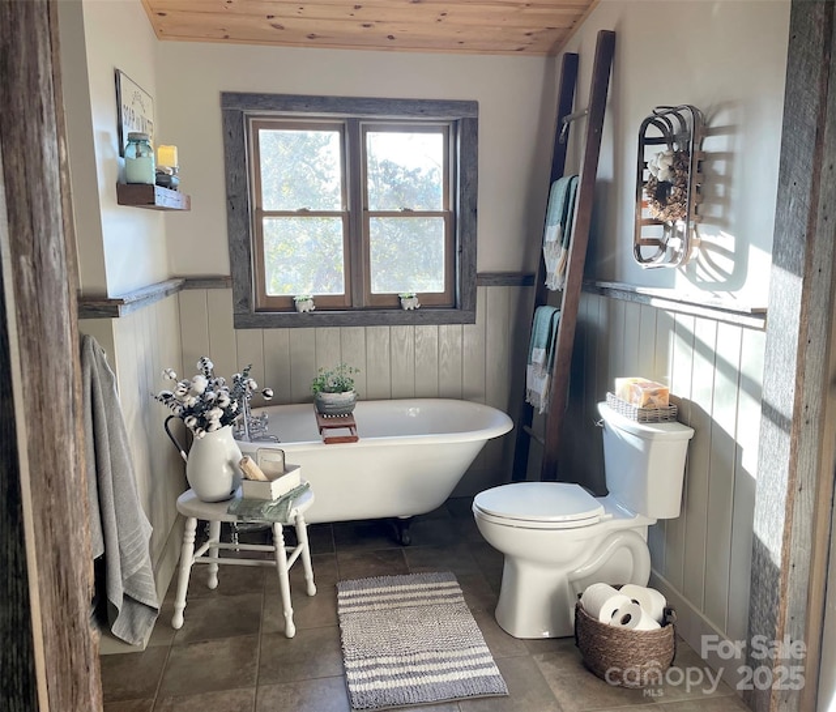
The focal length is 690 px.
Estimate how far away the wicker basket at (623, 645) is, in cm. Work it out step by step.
Endpoints: (575, 645), (676, 645)
Actual span ≈ 32.4 cm
Span in pixels = 676 - 575 = 101 px
Depth = focal length × actual span / span in pixels = 690 × 32.4 / 101 = 221.3 cm
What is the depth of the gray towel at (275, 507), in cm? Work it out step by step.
Endpoints: (227, 512), (305, 501)
Actual span ≈ 28.3 cm
Span in pixels = √((305 - 227)² + (512 - 501)²) = 79 px
Depth = focal length × actual span / span in pixels = 690 × 28.3 / 79 = 247.2 cm
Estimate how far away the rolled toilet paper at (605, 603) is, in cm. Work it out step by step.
Endpoints: (584, 590), (622, 616)
Actual span ≈ 15.5 cm
Span in pixels = √((622 - 584)² + (616 - 590)²) = 46 px
Depth = focal length × actual span / span in pixels = 690 × 15.5 / 46 = 232.5 cm
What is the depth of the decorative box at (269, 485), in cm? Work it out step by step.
Endpoints: (242, 494), (301, 476)
Actual span ≈ 22.9 cm
Span in pixels = √((301 - 242)² + (494 - 476)²) = 62 px
Depth = focal length × actual span / span in pixels = 690 × 22.9 / 62 = 254.9 cm
